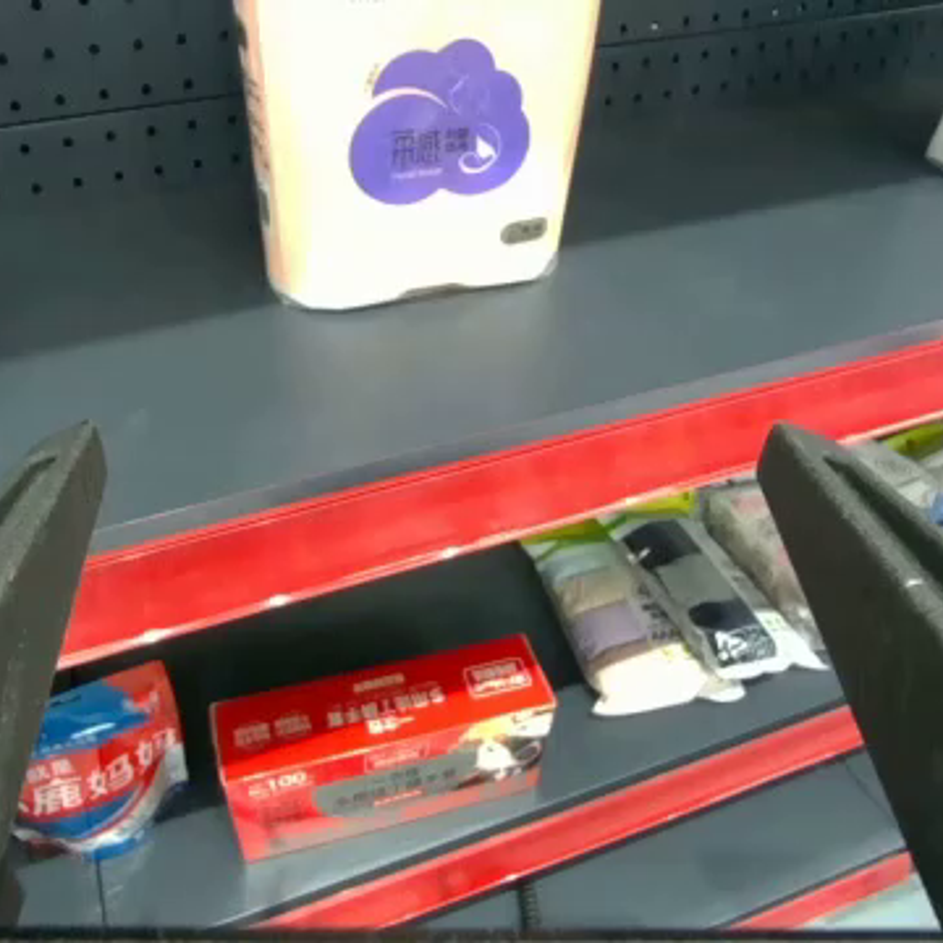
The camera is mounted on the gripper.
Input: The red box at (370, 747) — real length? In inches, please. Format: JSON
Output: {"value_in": 9.0}
